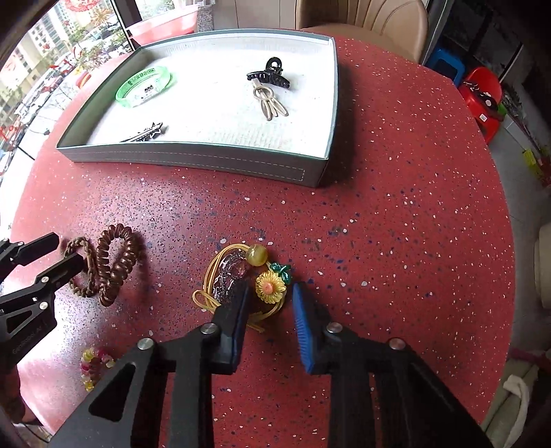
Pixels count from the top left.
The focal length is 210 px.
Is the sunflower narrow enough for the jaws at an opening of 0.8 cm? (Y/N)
N.

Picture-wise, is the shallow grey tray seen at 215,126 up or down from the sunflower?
up

